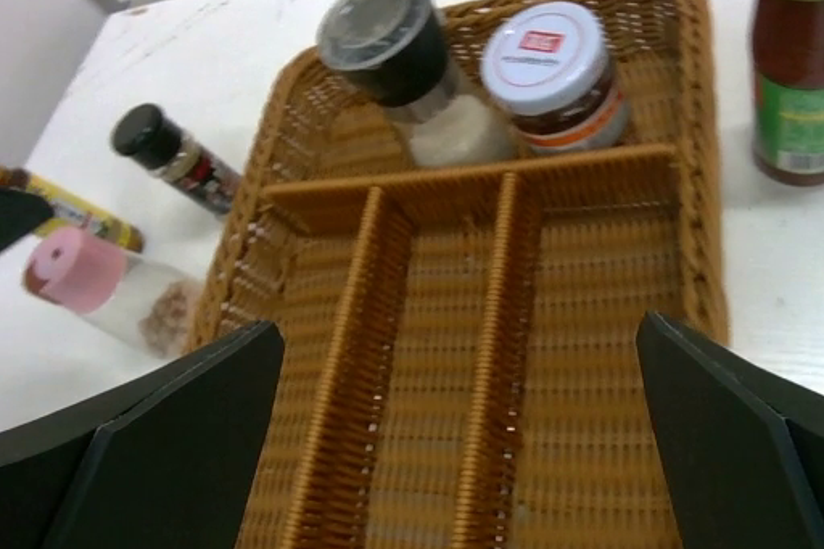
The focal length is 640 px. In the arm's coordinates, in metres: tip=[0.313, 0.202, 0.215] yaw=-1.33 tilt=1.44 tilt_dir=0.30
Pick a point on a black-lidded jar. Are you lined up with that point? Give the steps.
Black-lidded jar: at (145, 137)
Spot straight below the gripper: (626, 482)
Offset right in the image ≈ -0.260 m
Offset up in the image ≈ 0.215 m
Image right, in the arm's axes = (cos(yaw), sin(yaw)) = (cos(-1.33), sin(-1.33)) = (0.238, -0.971)
Image up, in the arm's axes = (-sin(yaw), cos(yaw)) = (0.971, 0.238)
Move = offset right · image right + offset up · image up = -0.260 · (0.238, -0.971) + 0.215 · (0.971, 0.238) = (0.147, 0.304) m
New position = tip + move = (0.313, 0.202) + (0.147, 0.304) = (0.460, 0.506) m
Distance to move = √(0.147² + 0.304²) = 0.338 m
Lined up (within 0.02 m)? 0.338 ≥ 0.02, so no
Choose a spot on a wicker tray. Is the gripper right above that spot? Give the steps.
Wicker tray: at (424, 372)
Spot straight below the gripper: (626, 482)
Offset right in the image ≈ -0.106 m
Offset up in the image ≈ 0.068 m
Image right, in the arm's axes = (cos(yaw), sin(yaw)) = (cos(-1.33), sin(-1.33)) = (0.238, -0.971)
Image up, in the arm's axes = (-sin(yaw), cos(yaw)) = (0.971, 0.238)
Move = offset right · image right + offset up · image up = -0.106 · (0.238, -0.971) + 0.068 · (0.971, 0.238) = (0.041, 0.119) m
New position = tip + move = (0.313, 0.202) + (0.041, 0.119) = (0.354, 0.321) m
Distance to move = √(0.041² + 0.119²) = 0.126 m
Lined up (within 0.02 m)? 0.126 ≥ 0.02, so no
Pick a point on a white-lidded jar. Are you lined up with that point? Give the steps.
White-lidded jar: at (546, 66)
Spot straight below the gripper: (626, 482)
Offset right in the image ≈ 0.006 m (measured parallel to the ground, though from here the point appears left of the landing spot)
Offset up in the image ≈ 0.168 m
Image right, in the arm's axes = (cos(yaw), sin(yaw)) = (cos(-1.33), sin(-1.33)) = (0.238, -0.971)
Image up, in the arm's axes = (-sin(yaw), cos(yaw)) = (0.971, 0.238)
Move = offset right · image right + offset up · image up = 0.006 · (0.238, -0.971) + 0.168 · (0.971, 0.238) = (0.165, 0.034) m
New position = tip + move = (0.313, 0.202) + (0.165, 0.034) = (0.478, 0.236) m
Distance to move = √(0.165² + 0.034²) = 0.168 m
Lined up (within 0.02 m)? 0.168 ≥ 0.02, so no
